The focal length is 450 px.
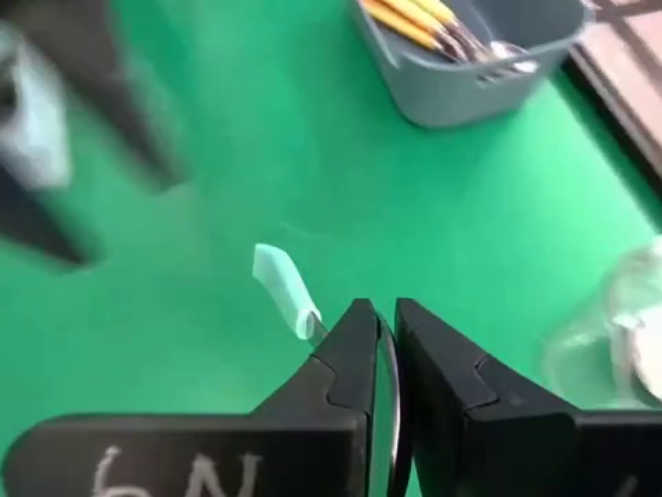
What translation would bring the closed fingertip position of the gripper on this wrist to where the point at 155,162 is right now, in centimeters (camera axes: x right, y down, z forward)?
(-6.7, -4.3, 2.5)

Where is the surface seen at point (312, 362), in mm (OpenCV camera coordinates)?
(-3, 18, 73)

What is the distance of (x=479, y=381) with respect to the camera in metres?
0.07

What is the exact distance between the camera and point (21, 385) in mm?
286

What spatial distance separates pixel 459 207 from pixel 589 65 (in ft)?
0.59

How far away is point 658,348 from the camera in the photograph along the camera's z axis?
10.52 inches

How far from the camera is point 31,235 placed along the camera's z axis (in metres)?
0.14

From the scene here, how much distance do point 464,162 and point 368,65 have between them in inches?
4.95

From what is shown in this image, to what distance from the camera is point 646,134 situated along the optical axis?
0.34 meters

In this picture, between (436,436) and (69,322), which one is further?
(69,322)

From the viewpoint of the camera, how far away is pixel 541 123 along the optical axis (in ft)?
1.19

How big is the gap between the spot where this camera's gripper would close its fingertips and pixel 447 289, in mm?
209

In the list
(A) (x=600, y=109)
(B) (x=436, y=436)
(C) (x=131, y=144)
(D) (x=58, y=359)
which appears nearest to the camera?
(B) (x=436, y=436)

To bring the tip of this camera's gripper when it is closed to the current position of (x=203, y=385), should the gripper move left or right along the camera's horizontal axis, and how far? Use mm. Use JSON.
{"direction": "left", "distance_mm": 95}

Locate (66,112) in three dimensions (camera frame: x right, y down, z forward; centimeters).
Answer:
(-21.9, -11.3, 37.7)

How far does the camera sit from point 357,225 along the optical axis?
1.076 ft

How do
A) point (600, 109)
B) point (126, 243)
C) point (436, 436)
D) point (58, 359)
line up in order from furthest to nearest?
1. point (600, 109)
2. point (126, 243)
3. point (58, 359)
4. point (436, 436)

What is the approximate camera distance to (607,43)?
0.43 meters

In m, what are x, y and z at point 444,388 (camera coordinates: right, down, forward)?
(0.017, 0.021, 0.068)

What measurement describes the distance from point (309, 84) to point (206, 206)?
14.1cm

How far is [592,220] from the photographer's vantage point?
32.7 centimetres

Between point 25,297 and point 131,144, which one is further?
point 25,297

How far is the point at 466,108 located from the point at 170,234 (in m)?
0.24

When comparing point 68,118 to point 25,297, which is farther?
point 68,118

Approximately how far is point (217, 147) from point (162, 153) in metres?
0.23

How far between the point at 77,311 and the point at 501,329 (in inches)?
11.16

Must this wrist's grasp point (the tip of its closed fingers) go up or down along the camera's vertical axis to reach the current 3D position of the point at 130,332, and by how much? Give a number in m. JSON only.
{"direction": "down", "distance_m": 0.037}
